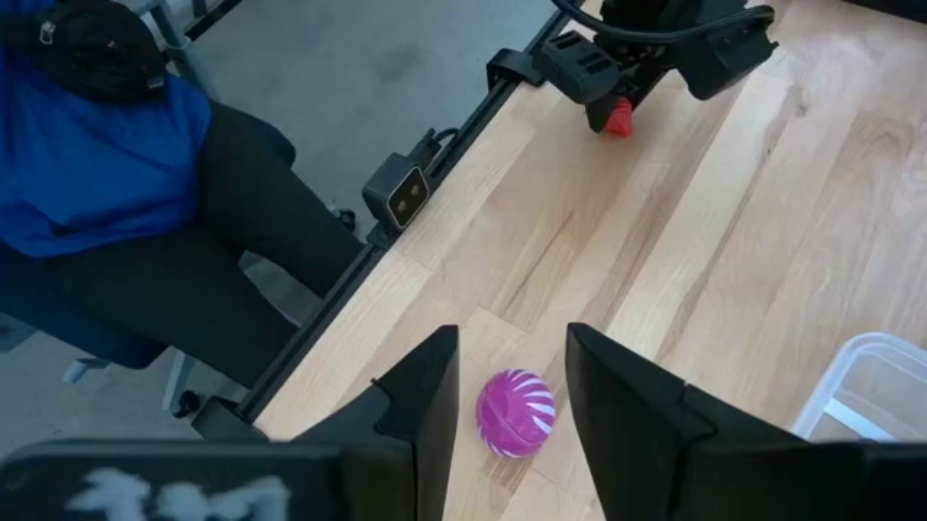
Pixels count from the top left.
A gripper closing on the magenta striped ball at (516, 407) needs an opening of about 0.050 meters.
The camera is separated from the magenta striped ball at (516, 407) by 0.289 meters.
